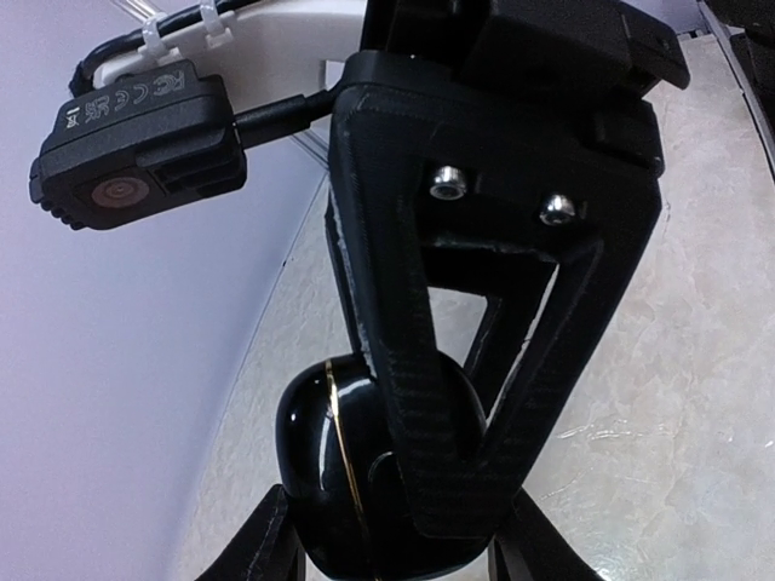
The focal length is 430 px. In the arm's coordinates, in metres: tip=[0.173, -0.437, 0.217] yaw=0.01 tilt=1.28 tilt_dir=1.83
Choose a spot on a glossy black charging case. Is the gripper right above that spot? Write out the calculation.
Glossy black charging case: pixel (317, 450)
Spot straight below the gripper: (393, 502)
Offset right in the picture ≈ 0.005 m (measured parallel to the ground, though from here the point appears left of the landing spot)
Offset up in the picture ≈ 0.004 m
Picture right, in the arm's axes = (cos(yaw), sin(yaw)) = (cos(0.01), sin(0.01)) = (1.000, 0.010)
Picture up, in the arm's axes = (-sin(yaw), cos(yaw)) = (-0.010, 1.000)
Move = offset right × picture right + offset up × picture up = 0.005 × (1.000, 0.010) + 0.004 × (-0.010, 1.000) = (0.005, 0.004) m
Target = tip + move = (0.173, -0.437) + (0.005, 0.004) = (0.178, -0.433) m
Length of the move = √(0.005² + 0.004²) = 0.006 m
Lined up (within 0.02 m)? 0.006 < 0.02, so yes
